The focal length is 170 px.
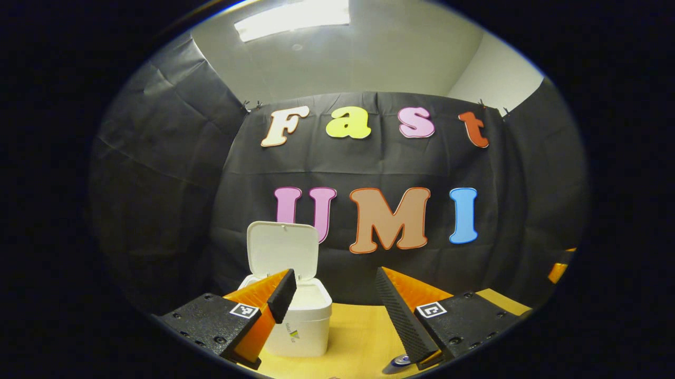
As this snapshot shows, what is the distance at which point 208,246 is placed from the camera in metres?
0.698

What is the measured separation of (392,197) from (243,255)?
0.789 metres

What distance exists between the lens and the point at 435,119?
2.219 feet

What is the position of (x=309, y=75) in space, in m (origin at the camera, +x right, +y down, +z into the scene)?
(-0.345, -1.622, 1.556)

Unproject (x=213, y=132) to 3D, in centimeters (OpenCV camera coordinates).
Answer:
(-70.6, -38.0, 69.9)

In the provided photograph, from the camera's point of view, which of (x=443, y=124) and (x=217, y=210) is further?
(x=217, y=210)

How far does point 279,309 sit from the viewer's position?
0.086 meters

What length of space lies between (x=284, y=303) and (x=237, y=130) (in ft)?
3.860

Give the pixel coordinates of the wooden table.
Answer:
(358, 331)

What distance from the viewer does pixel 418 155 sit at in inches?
25.95

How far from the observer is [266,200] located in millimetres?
759

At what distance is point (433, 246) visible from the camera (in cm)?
57.1

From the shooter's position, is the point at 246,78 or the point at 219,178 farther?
the point at 246,78

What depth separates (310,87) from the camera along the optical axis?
1.783 metres

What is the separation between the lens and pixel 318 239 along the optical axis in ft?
1.373

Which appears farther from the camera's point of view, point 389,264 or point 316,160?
point 316,160

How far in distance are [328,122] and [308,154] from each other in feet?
0.776

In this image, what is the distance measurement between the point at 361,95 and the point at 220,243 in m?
1.259
